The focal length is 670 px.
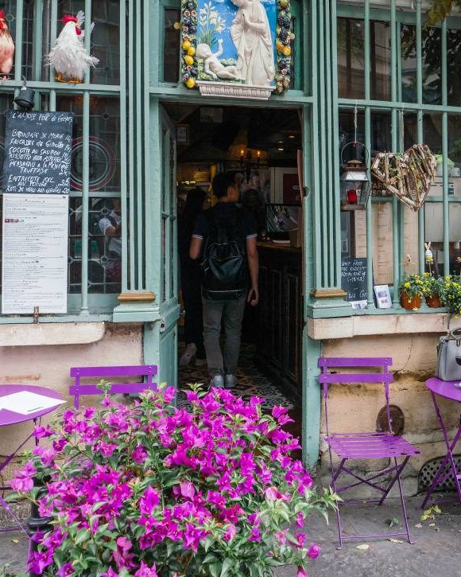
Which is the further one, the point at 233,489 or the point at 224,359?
the point at 224,359

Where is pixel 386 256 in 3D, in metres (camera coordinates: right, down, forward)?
(1.23, -0.25, 5.15)

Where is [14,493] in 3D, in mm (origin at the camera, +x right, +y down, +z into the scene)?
(-1381, 1307, 4758)

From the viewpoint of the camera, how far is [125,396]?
190 inches

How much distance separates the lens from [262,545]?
6.44 ft

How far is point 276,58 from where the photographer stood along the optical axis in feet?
15.5

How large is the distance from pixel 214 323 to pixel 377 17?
3180mm

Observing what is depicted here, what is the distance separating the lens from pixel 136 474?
2.10m

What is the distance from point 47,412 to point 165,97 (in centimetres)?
221

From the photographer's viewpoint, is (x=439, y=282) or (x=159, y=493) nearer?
(x=159, y=493)

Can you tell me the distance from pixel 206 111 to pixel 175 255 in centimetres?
288

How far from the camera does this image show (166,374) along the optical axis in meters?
5.33

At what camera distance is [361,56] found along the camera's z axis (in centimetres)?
500

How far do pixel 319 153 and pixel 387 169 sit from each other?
54 cm

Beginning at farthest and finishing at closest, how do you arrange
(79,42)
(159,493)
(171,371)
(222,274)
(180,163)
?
1. (180,163)
2. (222,274)
3. (171,371)
4. (79,42)
5. (159,493)

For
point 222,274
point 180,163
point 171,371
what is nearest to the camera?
point 171,371

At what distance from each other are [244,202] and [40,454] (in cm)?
721

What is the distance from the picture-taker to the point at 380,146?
505cm

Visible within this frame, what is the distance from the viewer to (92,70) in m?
4.68

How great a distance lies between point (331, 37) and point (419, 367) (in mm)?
2602

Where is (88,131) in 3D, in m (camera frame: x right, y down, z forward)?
(-0.97, -1.10, 4.66)

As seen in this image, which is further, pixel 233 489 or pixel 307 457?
pixel 307 457

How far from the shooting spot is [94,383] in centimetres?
479
